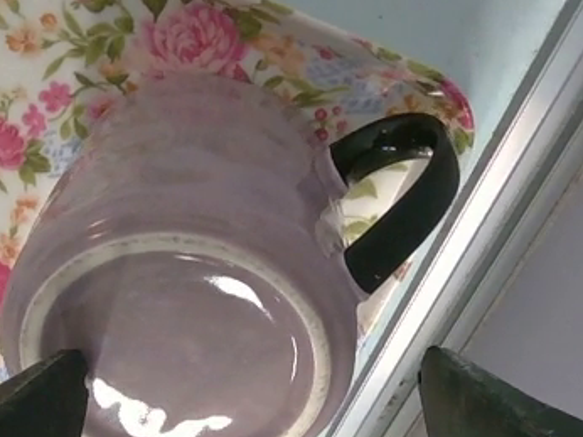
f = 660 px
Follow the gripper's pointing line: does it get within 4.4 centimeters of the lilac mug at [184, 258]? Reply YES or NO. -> YES
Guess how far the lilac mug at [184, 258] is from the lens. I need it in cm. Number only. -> 12.8
